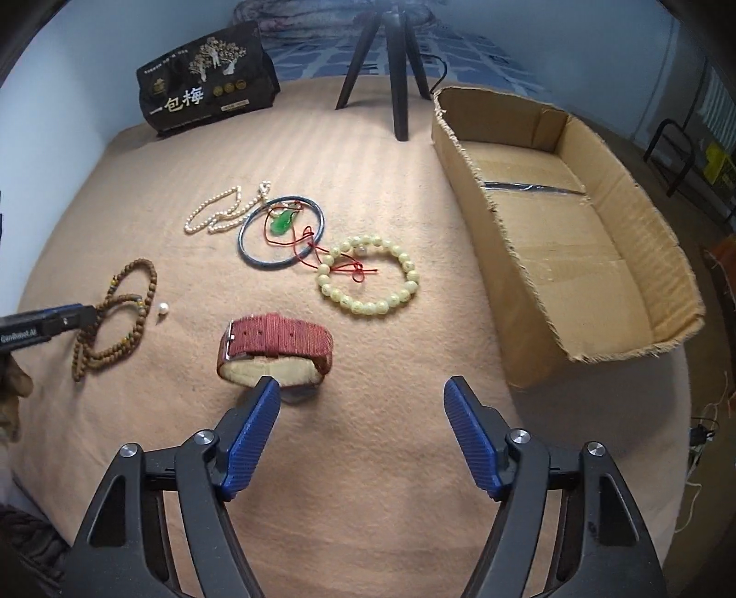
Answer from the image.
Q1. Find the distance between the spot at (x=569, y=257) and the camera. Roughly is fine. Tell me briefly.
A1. The distance between the lens and the spot at (x=569, y=257) is 17 centimetres.

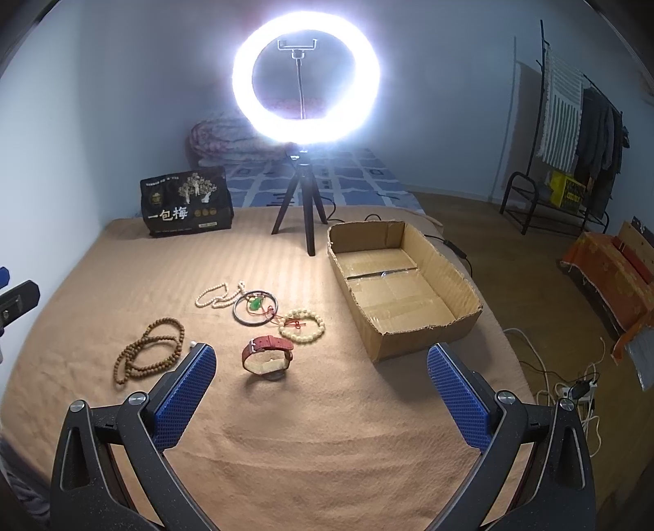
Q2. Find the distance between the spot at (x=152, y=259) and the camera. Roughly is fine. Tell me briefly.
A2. The distance between the lens and the spot at (x=152, y=259) is 47 centimetres.

